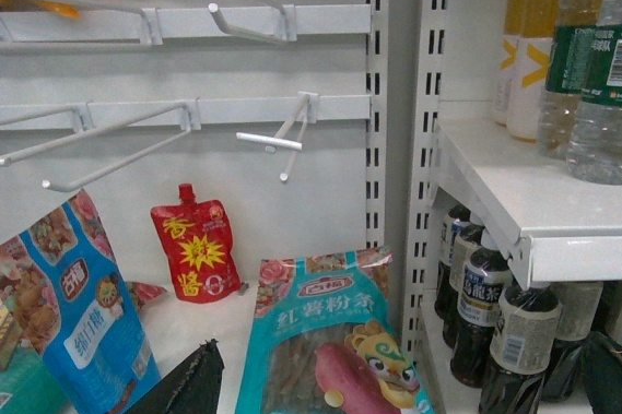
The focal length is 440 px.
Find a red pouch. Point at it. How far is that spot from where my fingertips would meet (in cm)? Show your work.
Where the fingertips would meet: at (397, 360), depth ≈ 10.0 cm
Red pouch: at (195, 235), depth ≈ 60.4 cm
Ahead = object depth - fingertip depth = 60.4 - 10.0 = 50.4 cm
Right of the fingertips ≈ -23.5 cm
Down from the fingertips ≈ -5.9 cm
Distance = √(ahead² + right² + down²) = √(50.4² + (-23.5)² + (-5.9)²) = 55.9 cm
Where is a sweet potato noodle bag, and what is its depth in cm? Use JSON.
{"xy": [63, 291], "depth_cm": 36.5}
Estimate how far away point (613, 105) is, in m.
0.334
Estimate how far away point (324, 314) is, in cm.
54.1
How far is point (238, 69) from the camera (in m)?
0.542
